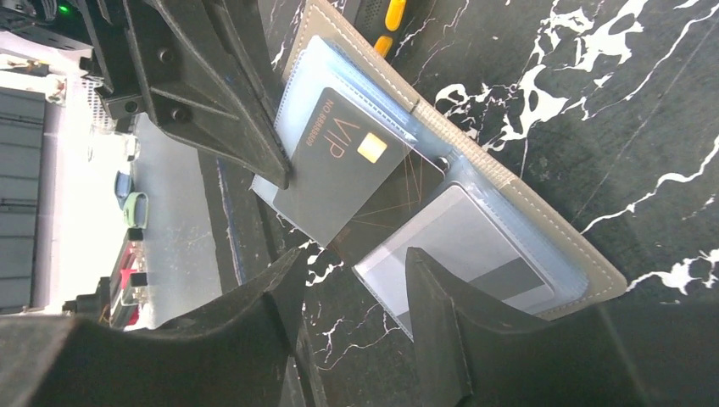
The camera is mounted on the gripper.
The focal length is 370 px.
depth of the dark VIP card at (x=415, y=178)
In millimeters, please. 135 mm
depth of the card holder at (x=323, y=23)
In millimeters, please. 137 mm
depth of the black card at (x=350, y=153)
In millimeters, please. 144 mm
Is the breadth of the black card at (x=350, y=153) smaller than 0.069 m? Yes
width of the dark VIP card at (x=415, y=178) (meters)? 0.017 m
